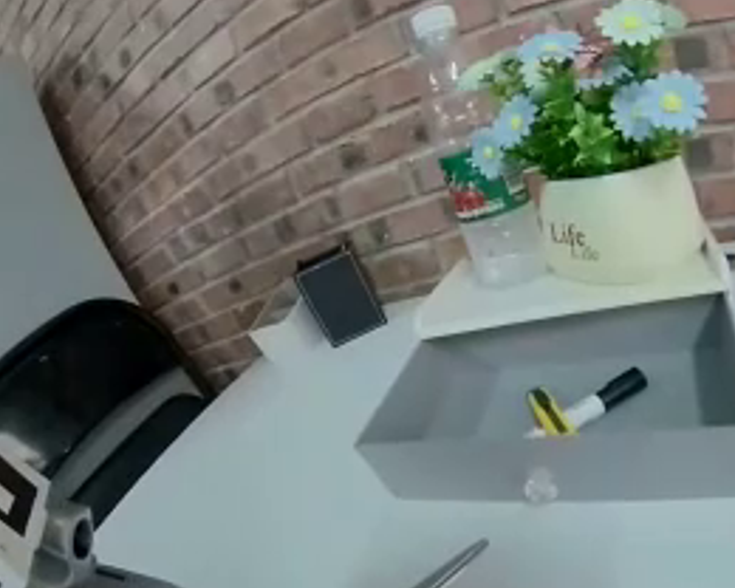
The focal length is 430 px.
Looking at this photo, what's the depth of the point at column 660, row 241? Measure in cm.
24.5 centimetres
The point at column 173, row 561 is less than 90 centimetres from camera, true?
Yes
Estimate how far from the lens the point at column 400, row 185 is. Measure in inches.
24.9 inches
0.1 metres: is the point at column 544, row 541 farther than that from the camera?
Yes
